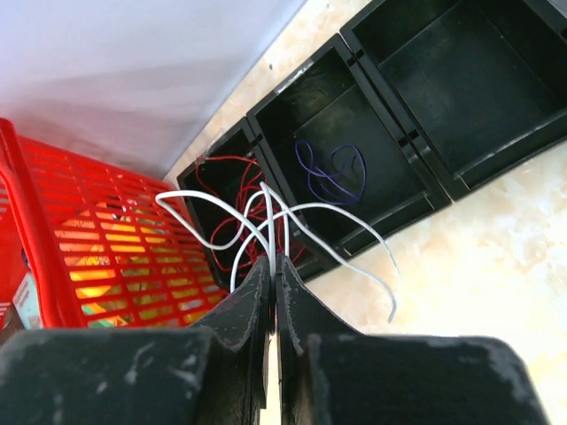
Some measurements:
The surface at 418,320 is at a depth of 33.8 cm.
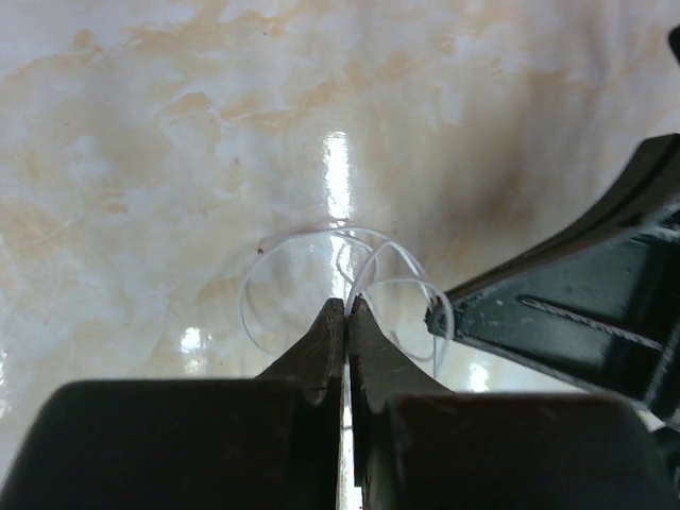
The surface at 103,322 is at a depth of 15.3 cm.
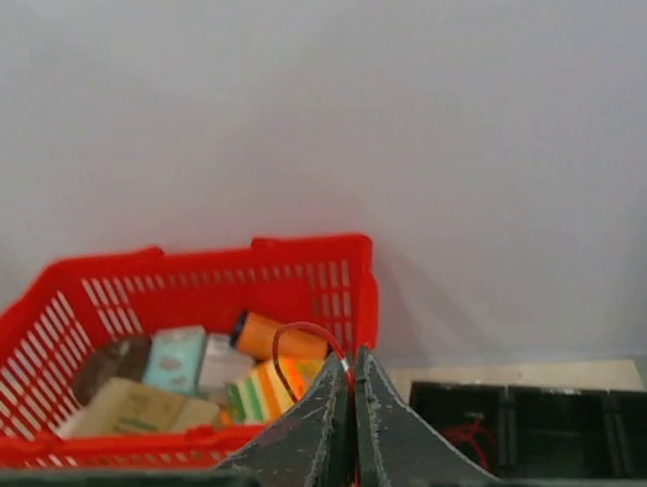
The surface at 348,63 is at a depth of 64.8 cm.
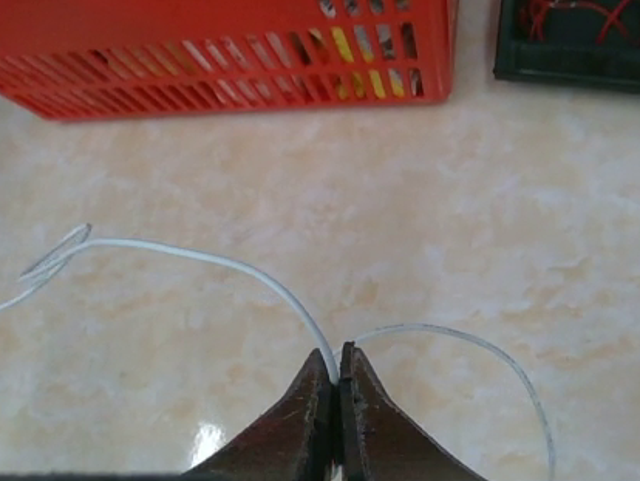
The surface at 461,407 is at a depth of 37.9 cm.
